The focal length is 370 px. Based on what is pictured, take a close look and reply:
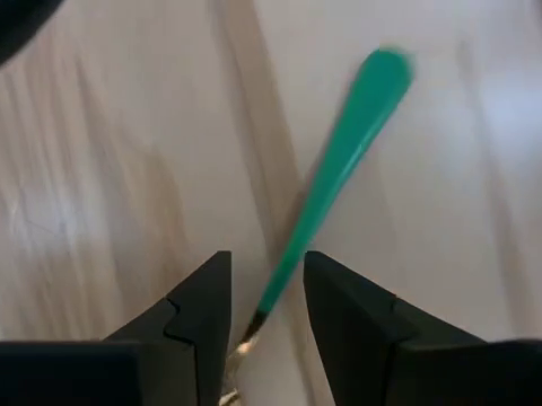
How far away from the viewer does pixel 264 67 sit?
124 millimetres

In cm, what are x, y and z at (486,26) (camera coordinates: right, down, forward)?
(8.0, -6.6, 14.3)

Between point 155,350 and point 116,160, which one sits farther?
point 116,160

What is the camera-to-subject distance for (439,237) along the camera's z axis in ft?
0.45

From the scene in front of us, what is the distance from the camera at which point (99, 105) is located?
0.11m

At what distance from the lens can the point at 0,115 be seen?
4.14 inches

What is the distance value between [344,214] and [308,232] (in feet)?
0.05

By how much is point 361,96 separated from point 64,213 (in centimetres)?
10.4

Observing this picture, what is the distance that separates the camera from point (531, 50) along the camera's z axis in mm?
147

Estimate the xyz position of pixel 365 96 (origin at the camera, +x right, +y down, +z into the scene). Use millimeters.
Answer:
(32, -36, 127)

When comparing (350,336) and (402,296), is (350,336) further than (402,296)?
No

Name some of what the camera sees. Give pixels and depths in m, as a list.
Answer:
- green handle [335, 169]: 0.125 m

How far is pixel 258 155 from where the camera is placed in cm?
12.3

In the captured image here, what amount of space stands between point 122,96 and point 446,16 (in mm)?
120

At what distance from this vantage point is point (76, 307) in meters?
0.11

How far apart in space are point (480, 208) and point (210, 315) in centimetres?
11.5

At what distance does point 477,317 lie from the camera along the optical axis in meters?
0.14

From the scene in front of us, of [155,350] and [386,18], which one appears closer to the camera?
[155,350]
